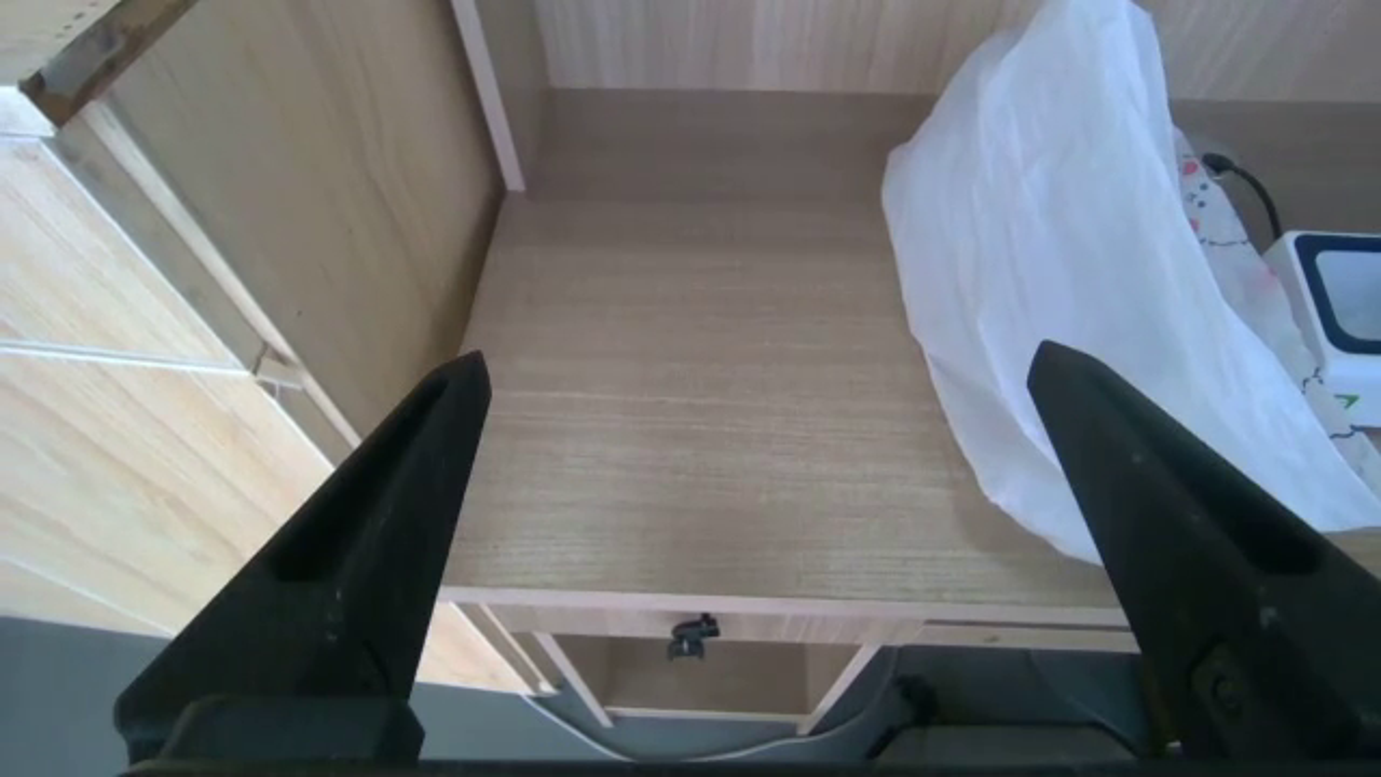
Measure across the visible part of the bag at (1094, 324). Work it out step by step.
True size ≈ 21.9 cm
Opposite edges: (942, 405), (1244, 246)
Size in the image = √((1244 − 942)² + (405 − 246)²) = 341 px
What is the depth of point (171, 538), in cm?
56.9
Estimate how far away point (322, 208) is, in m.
0.36
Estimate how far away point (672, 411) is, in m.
0.45
